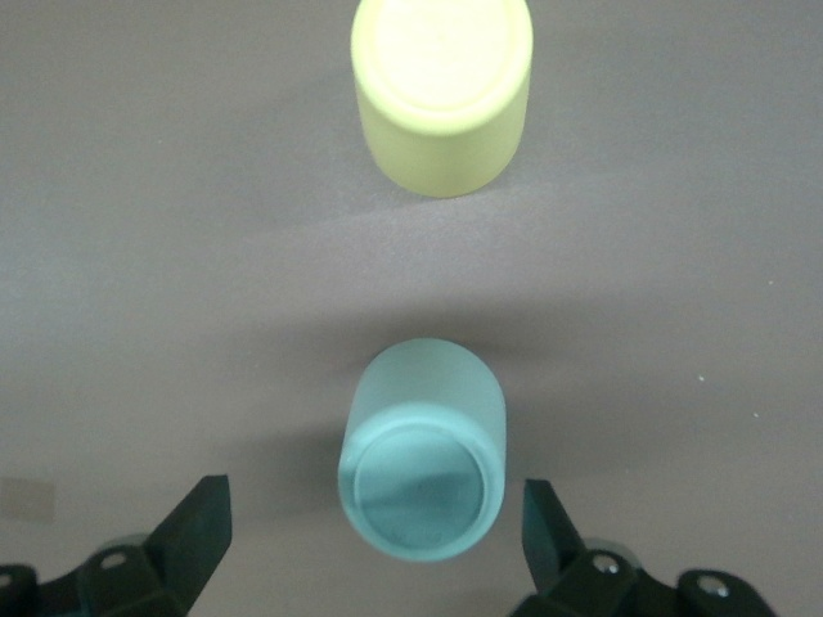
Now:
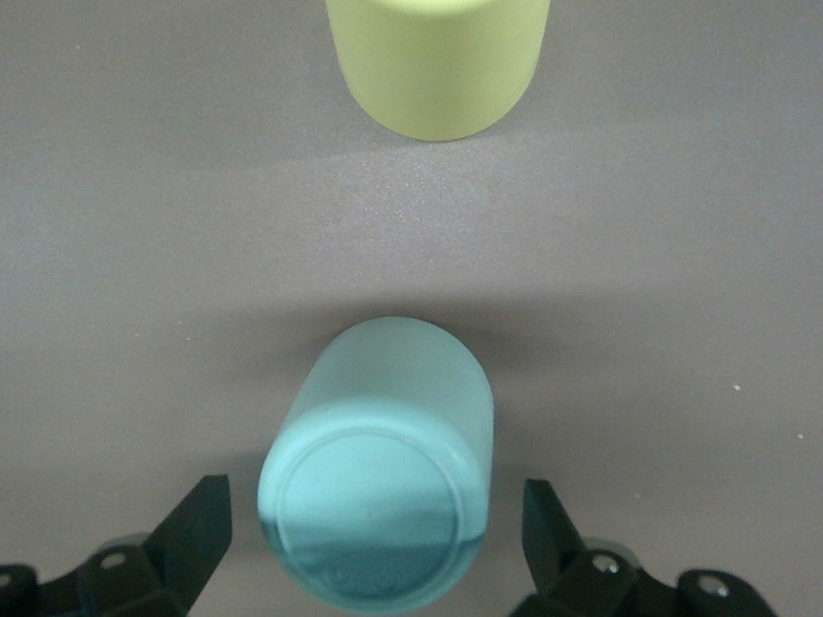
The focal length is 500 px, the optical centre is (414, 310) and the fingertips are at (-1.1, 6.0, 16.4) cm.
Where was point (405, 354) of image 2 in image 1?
[436, 369]
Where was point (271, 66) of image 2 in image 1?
[313, 145]
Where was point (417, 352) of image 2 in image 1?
[445, 368]
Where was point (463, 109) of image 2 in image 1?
[466, 178]
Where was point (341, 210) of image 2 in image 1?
[373, 256]
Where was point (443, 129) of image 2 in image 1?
[451, 190]
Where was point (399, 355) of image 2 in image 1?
[432, 370]
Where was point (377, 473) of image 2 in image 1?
[425, 455]
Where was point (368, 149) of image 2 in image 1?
[392, 207]
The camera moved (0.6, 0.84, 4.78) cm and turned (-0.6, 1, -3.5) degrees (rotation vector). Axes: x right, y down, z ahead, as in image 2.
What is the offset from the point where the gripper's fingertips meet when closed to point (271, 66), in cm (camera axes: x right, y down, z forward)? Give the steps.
Match in image 1: (313, 145)
Lens distortion: small
With the camera's turn undone = (313, 145) rotated by (0.6, -1, 3.5) degrees = (314, 132)
Shift in y = 132 - 66 = 66 px
Pixels from centre = 132 - 310 = -178 px
Depth = (focal length * move down - pixels from centre * move ahead) / shift = (500 * 0.84 - (-178) * 4.78) / 66 = (420 - (-850.84)) / 66 = 1270.84 / 66 = 19.3 cm
Right of the camera = (x - centre x) * depth / focal length = (271 - 414) * 19.3 / 500 = -5.5 cm
Down from the camera = (y - centre y) * depth / focal length = (66 - 310) * 19.3 / 500 = -9.4 cm
From the fingertips = (right, down, depth) - fingertips = (-5.5, -9.4, 19.3) - (-1.1, 6.0, 16.4) = (-4.4, -15.4, 2.9) cm
Between the fingers? no
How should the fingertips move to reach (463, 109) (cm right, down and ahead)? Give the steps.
Match in image 1: (466, 178)
Lens distortion: small
With the camera's turn undone = (466, 178) rotated by (0.6, -1, 3.5) degrees = (465, 176)
Shift in y = 176 - 109 = 67 px
Pixels from centre = 176 - 310 = -134 px
Depth = (focal length * move down - pixels from centre * move ahead) / shift = (500 * 0.84 - (-134) * 4.78) / 67 = (420 - (-640.52)) / 67 = 1060.52 / 67 = 15.8 cm
Right of the camera = (x - centre x) * depth / focal length = (463 - 414) * 15.8 / 500 = 1.5 cm
Down from the camera = (y - centre y) * depth / focal length = (109 - 310) * 15.8 / 500 = -6.4 cm
From the fingertips = (right, down, depth) - fingertips = (1.5, -6.4, 15.8) - (-1.1, 6.0, 16.4) = (2.6, -12.4, -0.6) cm
Between the fingers? no
